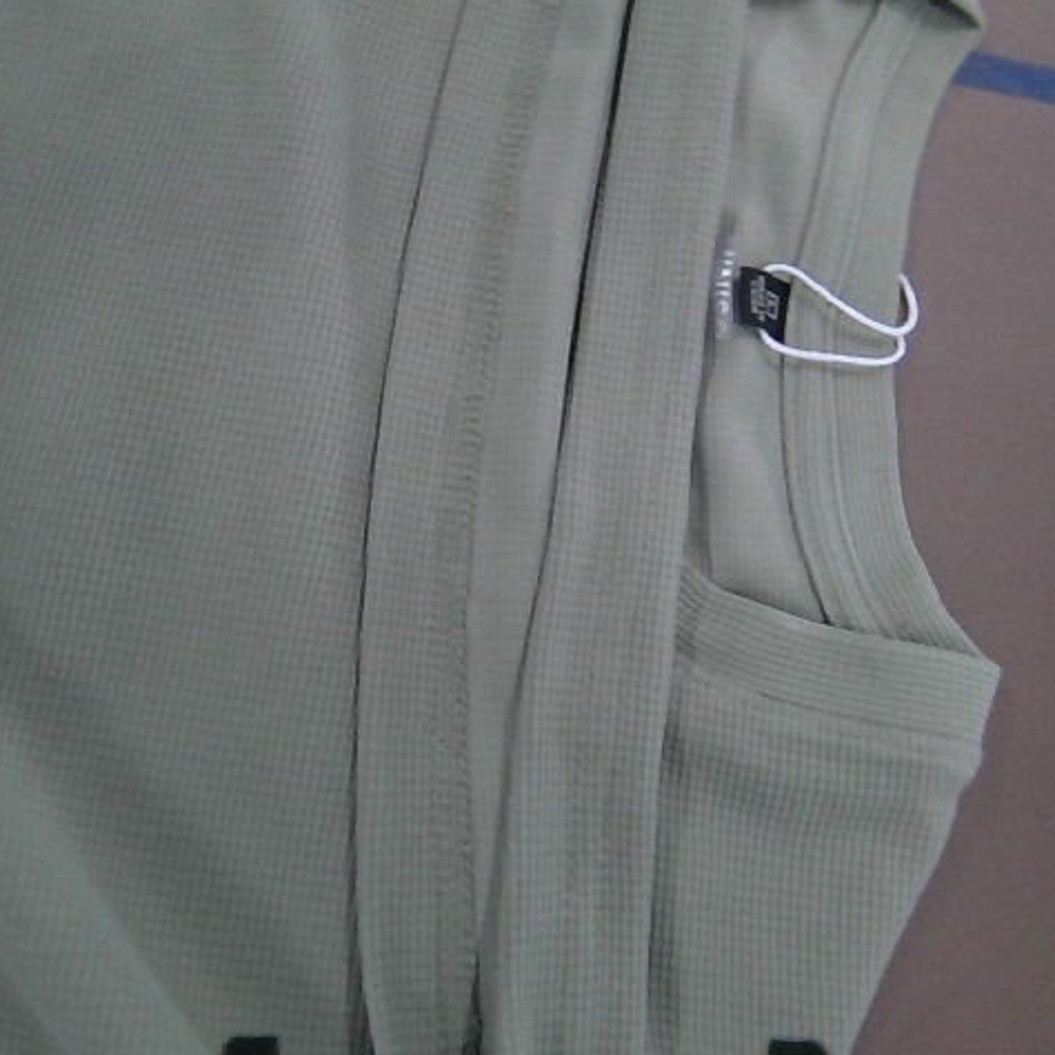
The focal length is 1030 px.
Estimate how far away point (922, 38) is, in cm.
25.4
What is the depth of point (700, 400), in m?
0.23
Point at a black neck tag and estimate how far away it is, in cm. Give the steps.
Position in the image: (765, 298)
Edge pixels: (757, 326), (765, 271)
Size in the image = sqrt((765 - 757)^2 + (326 - 271)^2) = 56 px
Real size ≈ 1.3 cm
Depth = focal length * real size / size in the image = 1030 * 1.3 / 56 = 23.9 cm
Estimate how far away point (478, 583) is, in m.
0.22
